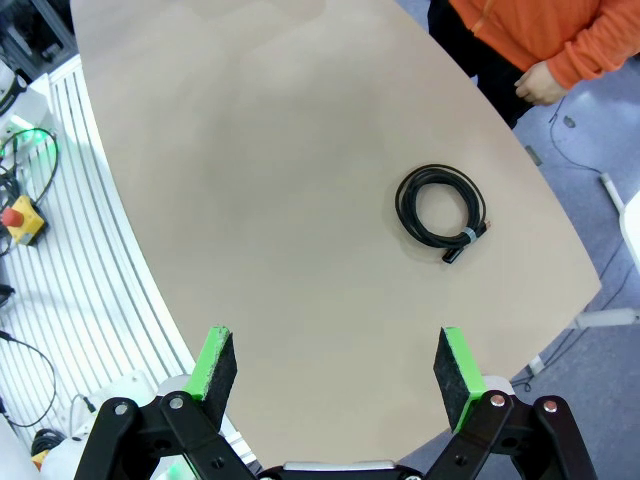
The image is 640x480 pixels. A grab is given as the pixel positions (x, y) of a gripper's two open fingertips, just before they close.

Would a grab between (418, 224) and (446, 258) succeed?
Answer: No

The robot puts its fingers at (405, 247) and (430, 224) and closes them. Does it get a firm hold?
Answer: Yes

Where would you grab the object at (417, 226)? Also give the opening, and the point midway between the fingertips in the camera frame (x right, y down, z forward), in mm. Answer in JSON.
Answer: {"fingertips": [[418, 256], [446, 227]], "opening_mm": 61, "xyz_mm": [153, -9, 484]}

